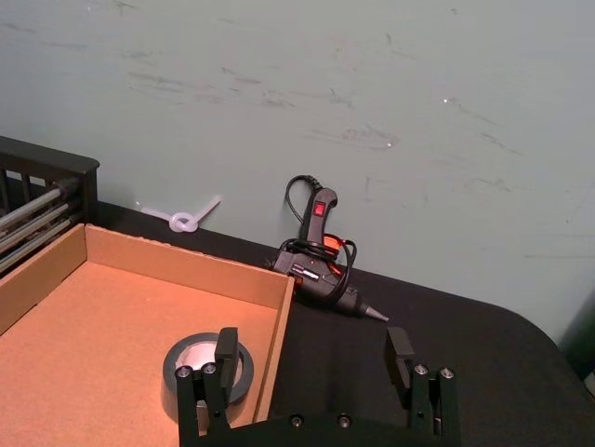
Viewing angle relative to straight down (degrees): 62
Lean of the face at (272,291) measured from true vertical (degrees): 4
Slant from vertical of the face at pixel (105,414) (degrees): 90
